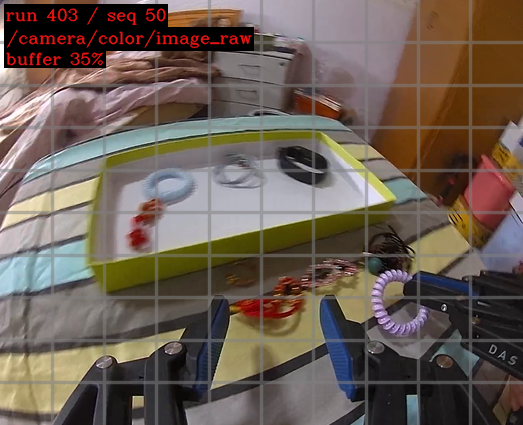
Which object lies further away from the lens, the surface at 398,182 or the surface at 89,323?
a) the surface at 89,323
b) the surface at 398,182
b
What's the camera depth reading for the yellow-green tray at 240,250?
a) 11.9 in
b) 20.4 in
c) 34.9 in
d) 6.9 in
d
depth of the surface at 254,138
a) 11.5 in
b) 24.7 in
a
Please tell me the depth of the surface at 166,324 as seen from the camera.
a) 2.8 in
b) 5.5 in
b
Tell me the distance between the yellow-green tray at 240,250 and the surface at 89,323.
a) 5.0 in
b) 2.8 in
a
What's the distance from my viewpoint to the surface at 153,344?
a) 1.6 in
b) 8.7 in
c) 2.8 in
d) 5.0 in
d
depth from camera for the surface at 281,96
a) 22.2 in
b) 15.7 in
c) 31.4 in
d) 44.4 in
d
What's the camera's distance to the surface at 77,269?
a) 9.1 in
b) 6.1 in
b
